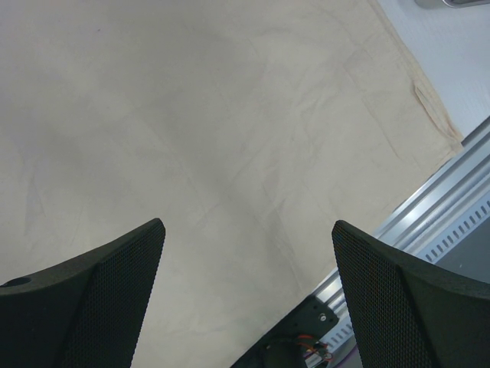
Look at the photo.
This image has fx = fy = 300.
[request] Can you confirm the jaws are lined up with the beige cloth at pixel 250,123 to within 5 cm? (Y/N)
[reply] N
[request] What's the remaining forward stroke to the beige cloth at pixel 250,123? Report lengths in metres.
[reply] 0.194 m
